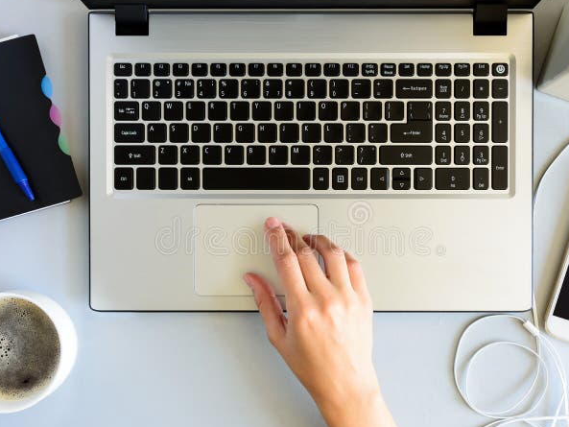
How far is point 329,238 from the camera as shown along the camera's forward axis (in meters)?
0.66

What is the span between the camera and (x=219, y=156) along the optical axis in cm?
66

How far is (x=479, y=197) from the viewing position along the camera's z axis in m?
0.65

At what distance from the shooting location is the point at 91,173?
0.67 metres

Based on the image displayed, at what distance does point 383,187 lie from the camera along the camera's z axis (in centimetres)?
65

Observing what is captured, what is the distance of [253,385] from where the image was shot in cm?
70

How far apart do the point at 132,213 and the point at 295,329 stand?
0.25m

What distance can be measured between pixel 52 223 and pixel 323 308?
1.27 ft

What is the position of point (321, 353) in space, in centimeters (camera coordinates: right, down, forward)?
(5, 17, 63)

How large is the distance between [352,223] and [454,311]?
0.56 ft

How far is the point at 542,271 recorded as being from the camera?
0.70 metres

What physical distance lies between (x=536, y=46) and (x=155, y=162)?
1.73ft

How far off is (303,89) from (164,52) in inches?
7.1

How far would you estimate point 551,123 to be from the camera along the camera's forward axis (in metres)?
0.71

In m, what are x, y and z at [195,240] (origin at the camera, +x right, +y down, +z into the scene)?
(-0.11, 0.03, 0.67)

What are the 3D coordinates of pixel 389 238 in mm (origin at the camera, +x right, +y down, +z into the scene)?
(132, 32, 654)

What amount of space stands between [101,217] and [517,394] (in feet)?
1.98

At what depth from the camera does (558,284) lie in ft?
2.26
